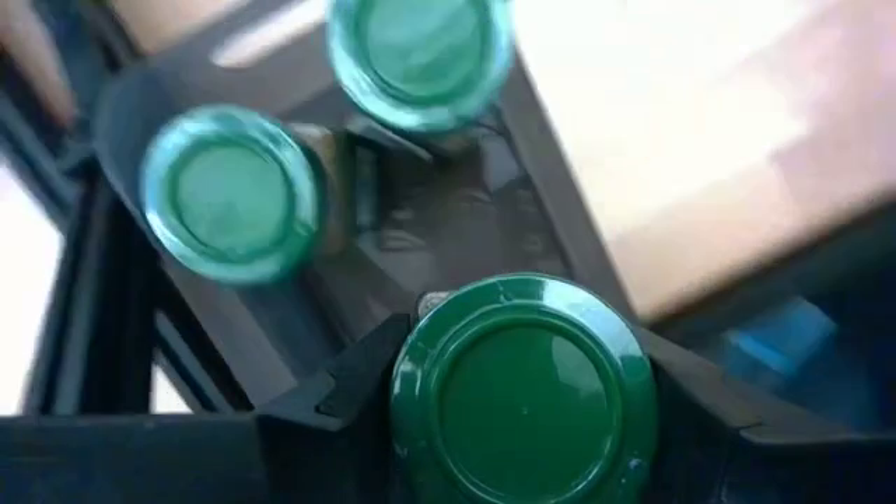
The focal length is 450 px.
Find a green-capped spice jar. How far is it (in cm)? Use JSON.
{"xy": [524, 396], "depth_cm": 7.4}
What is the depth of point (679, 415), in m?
0.072
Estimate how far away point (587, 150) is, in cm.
22.6
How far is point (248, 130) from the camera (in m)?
0.114
